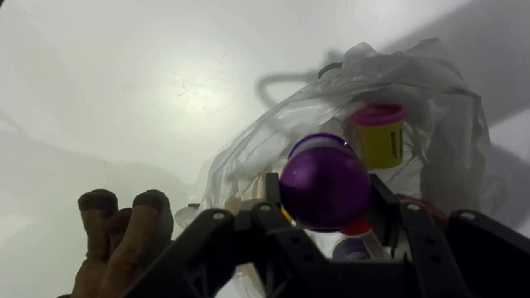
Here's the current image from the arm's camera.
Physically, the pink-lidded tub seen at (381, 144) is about 65mm in length.
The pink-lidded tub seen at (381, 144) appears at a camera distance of 295mm.
